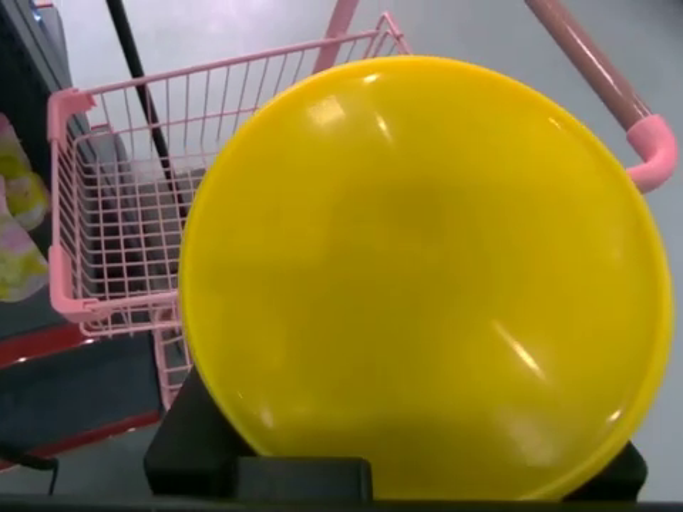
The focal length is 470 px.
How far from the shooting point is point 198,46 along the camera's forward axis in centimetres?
176.6

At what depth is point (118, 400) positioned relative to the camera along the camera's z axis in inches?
38.54

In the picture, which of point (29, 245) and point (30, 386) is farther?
point (30, 386)

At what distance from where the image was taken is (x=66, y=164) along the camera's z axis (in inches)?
21.92

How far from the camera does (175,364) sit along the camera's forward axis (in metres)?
1.04

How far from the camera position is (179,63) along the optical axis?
1718mm

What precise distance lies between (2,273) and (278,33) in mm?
1564

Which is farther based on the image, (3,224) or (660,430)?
(660,430)

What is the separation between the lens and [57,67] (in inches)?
28.54

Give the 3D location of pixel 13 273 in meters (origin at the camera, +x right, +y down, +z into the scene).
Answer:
(-0.444, 0.025, 0.611)

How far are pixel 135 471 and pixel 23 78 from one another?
2.659 feet

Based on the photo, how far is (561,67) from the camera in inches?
79.85

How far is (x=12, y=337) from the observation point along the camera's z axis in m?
0.63

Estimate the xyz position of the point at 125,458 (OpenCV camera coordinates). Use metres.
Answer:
(-0.479, 0.451, 1.007)

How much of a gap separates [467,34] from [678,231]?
113.9 centimetres

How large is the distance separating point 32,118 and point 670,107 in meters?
2.25

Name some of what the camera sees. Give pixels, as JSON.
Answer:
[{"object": "dark cylindrical chip canister", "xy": [423, 278]}]

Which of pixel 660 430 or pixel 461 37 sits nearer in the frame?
pixel 660 430
